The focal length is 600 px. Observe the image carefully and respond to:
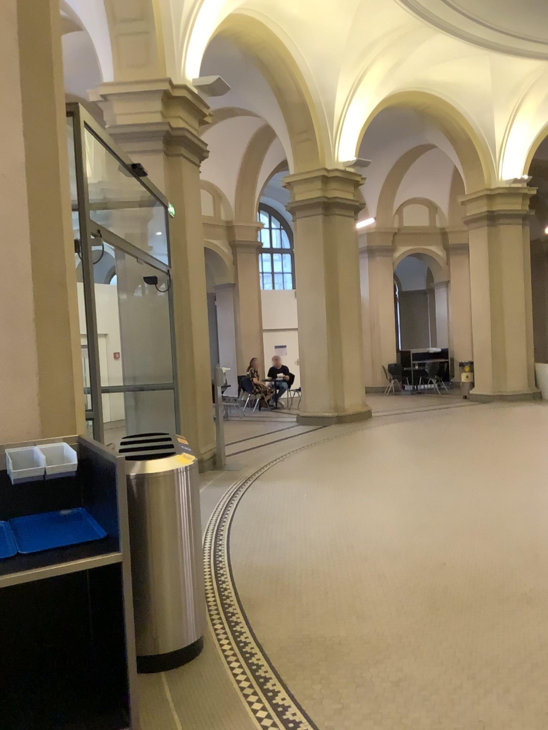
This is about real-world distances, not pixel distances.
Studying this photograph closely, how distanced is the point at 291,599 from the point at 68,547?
72.8 inches

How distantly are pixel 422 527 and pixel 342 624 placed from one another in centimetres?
170

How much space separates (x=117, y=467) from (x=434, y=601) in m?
2.21

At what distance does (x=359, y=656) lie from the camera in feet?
9.69

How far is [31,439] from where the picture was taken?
9.38 feet

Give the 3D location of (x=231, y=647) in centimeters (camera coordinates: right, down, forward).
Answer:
(-23, 146, 310)

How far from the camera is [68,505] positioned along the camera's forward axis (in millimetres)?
2754

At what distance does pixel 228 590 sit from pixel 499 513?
2468 mm

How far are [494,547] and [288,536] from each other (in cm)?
152

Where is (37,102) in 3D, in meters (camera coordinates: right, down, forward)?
(-1.17, -1.28, 2.96)

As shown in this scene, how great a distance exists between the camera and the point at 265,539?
470 cm

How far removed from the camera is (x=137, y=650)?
2.93 m

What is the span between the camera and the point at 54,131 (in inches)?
120

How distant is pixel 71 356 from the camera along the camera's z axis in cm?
314

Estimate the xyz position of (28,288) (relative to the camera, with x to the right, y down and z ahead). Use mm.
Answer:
(-1157, -352, 2832)

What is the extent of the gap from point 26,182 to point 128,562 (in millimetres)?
1804

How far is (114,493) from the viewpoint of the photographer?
2225mm

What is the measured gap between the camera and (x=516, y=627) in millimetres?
3164
